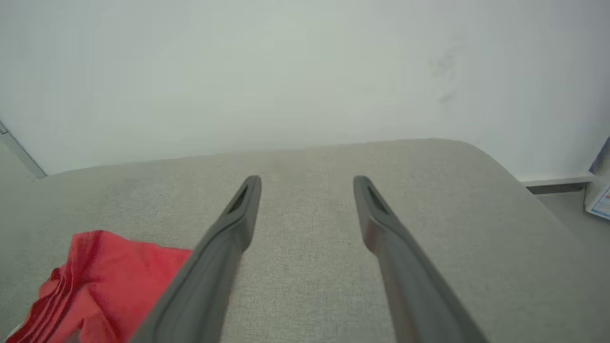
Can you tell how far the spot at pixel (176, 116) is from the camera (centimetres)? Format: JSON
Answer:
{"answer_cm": 67.9}
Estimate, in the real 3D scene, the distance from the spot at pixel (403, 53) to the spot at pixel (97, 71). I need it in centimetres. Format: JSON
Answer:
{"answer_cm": 81.3}
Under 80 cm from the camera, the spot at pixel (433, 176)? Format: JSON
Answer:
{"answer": true}
